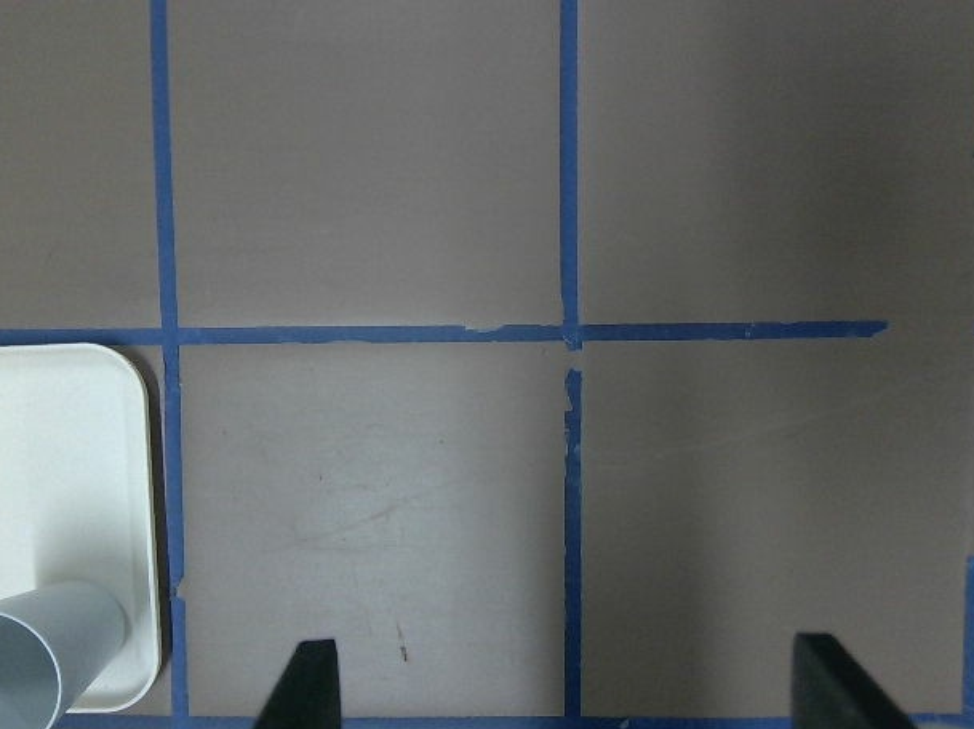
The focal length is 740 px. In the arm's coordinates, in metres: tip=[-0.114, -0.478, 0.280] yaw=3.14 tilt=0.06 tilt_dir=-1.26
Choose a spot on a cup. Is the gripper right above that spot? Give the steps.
Cup: at (56, 635)
Spot straight below the gripper: (533, 458)
Offset right in the picture ≈ -0.249 m
Offset up in the picture ≈ -0.079 m
Picture right, in the arm's axes = (cos(yaw), sin(yaw)) = (cos(3.14), sin(3.14)) = (-1.000, 0.002)
Picture up, in the arm's axes = (-sin(yaw), cos(yaw)) = (-0.002, -1.000)
Move = offset right × picture right + offset up × picture up = -0.249 × (-1.000, 0.002) + (-0.079) × (-0.002, -1.000) = (0.249, 0.079) m
Target = tip + move = (-0.114, -0.478) + (0.249, 0.079) = (0.135, -0.399) m
Length of the move = √(0.249² + 0.079²) = 0.261 m
Lined up (within 0.02 m)? 0.261 ≥ 0.02, so no
